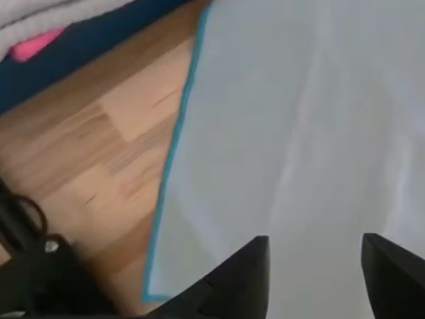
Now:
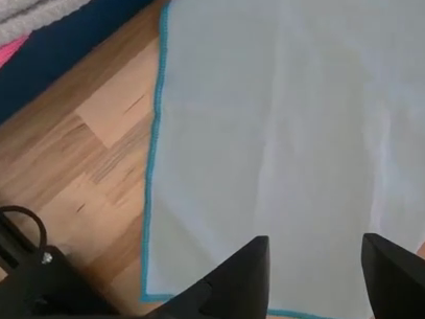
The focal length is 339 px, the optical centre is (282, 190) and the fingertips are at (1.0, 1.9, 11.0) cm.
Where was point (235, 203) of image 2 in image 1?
[247, 211]
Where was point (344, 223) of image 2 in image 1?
[351, 245]
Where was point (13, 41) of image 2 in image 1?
[51, 30]
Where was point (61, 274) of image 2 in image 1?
[65, 265]
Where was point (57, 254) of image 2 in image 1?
[63, 243]
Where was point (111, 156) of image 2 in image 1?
[130, 150]
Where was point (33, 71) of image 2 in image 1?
[64, 57]
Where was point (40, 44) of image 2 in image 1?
[76, 33]
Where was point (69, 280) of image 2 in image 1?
[72, 271]
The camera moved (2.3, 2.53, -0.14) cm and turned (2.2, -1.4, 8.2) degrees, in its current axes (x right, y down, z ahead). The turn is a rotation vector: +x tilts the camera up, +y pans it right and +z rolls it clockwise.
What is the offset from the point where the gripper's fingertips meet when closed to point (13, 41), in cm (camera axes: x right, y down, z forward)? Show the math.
Same point in image 1: (51, 30)
Lens distortion: small
Without the rotation = (51, 30) rotated by (-2.2, 1.4, -8.2) degrees = (48, 81)
Disparity in y = 81 - 41 = 40 px
Pixels from centre = 81 - 190 = -109 px
Depth = (focal length * move down - pixels from centre * move ahead) / disparity = (339 * 2.53 - (-109) * (-0.14)) / 40 = (857.67 - 15.26) / 40 = 842.41 / 40 = 21.1 cm
Right of the camera: about -17.0 cm
Down from the camera: about -9.4 cm
Offset = (right, down, depth) - fingertips = (-17.0, -9.4, 21.1) - (1.0, 1.9, 11.0) = (-18.0, -11.3, 10.1) cm
Between the fingers? no
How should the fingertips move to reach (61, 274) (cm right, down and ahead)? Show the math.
Same point in image 1: (65, 265)
Lens distortion: small
Without the rotation = (65, 265) rotated by (-2.2, 1.4, -8.2) degrees = (88, 307)
Disparity in y = 307 - 274 = 33 px
Pixels from centre = 307 - 190 = 117 px
Depth = (focal length * move down - pixels from centre * move ahead) / disparity = (339 * 2.53 - 117 * (-0.14)) / 33 = (857.67 - (-16.38)) / 33 = 874.05 / 33 = 26.5 cm
Right of the camera: about -17.6 cm
Down from the camera: about 6.6 cm
Offset = (right, down, depth) - fingertips = (-17.6, 6.6, 26.5) - (1.0, 1.9, 11.0) = (-18.6, 4.7, 15.5) cm
Between the fingers? no
